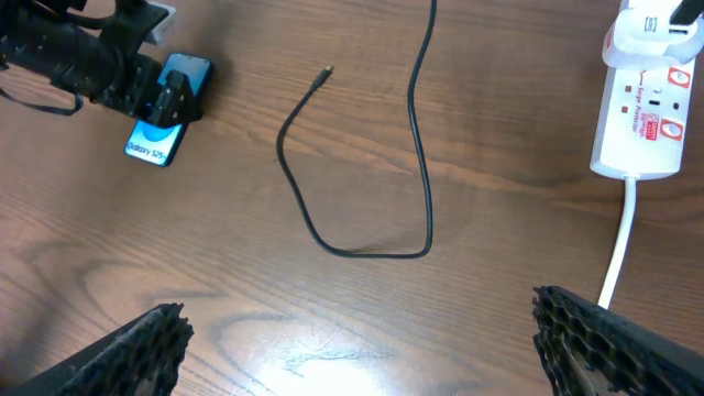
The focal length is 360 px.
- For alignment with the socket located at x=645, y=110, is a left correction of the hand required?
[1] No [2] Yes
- 1
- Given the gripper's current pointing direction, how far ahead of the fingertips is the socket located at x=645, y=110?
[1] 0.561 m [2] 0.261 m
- 2
